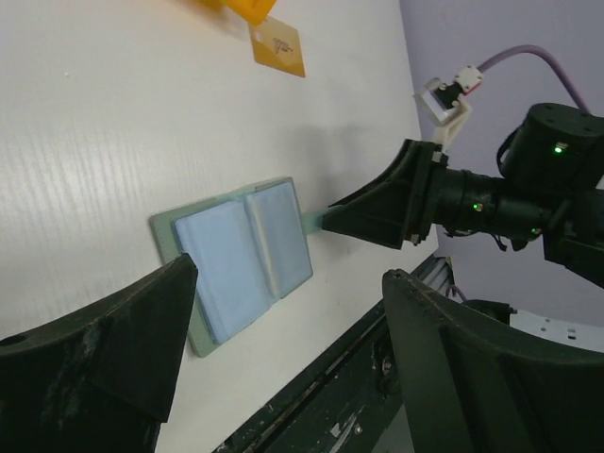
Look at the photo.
Measured sideways from the fingers, the position of the gold card at 276,40 is 2.2 centimetres to the left.
In the gripper's forward direction, the gap from the tips to the gold card at 276,40 measures 30.6 centimetres.
